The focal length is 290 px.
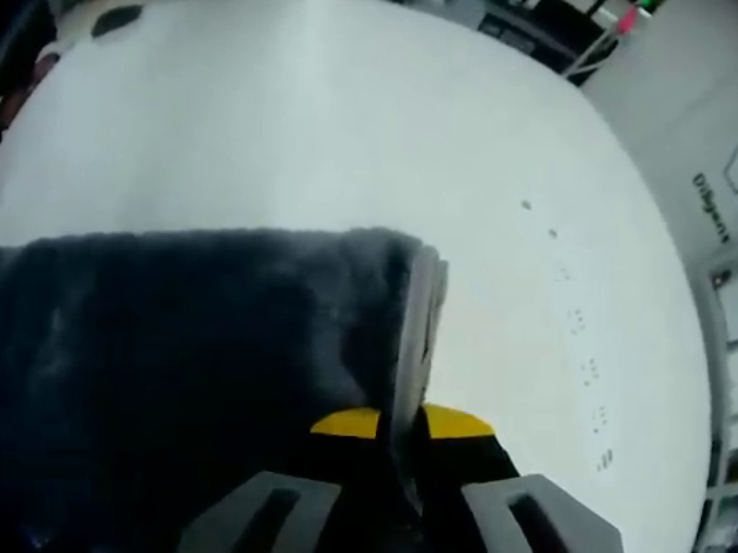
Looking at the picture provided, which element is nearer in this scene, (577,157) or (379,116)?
(379,116)

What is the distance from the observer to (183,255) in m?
0.115

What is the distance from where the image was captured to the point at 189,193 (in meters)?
0.133

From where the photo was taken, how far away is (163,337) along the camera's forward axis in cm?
10.0

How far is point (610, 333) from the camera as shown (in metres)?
0.189

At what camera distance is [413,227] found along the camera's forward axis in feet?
0.538

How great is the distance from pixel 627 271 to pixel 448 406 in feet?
0.932

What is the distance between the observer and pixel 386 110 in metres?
0.200

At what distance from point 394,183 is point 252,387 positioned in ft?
0.449

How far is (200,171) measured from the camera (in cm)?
13.9

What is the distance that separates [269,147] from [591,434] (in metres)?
0.299

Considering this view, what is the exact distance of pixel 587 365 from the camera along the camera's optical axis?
16.7 centimetres

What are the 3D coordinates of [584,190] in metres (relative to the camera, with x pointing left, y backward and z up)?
(-0.250, -0.263, 0.102)

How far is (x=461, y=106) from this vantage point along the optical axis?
9.40 inches

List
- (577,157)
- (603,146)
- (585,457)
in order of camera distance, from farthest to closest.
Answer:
(603,146) → (577,157) → (585,457)

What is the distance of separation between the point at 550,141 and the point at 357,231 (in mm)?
300

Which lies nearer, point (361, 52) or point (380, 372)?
point (380, 372)

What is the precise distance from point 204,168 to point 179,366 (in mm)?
108

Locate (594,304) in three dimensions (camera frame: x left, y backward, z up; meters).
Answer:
(-0.190, -0.193, -0.025)

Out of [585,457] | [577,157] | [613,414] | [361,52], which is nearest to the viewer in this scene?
[585,457]

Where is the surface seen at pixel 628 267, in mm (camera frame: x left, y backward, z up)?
(-303, -242, 10)

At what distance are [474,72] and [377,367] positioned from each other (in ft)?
1.237

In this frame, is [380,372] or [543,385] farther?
[543,385]
